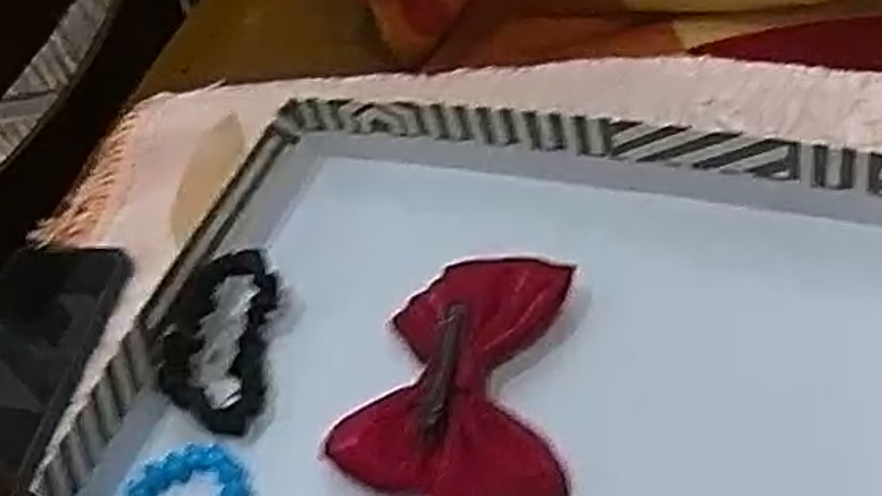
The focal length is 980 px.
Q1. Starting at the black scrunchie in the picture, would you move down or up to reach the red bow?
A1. Down.

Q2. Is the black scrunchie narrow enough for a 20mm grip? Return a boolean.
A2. False

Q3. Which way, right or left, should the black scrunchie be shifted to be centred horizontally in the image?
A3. Right.

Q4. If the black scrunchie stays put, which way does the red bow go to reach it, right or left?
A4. Left.

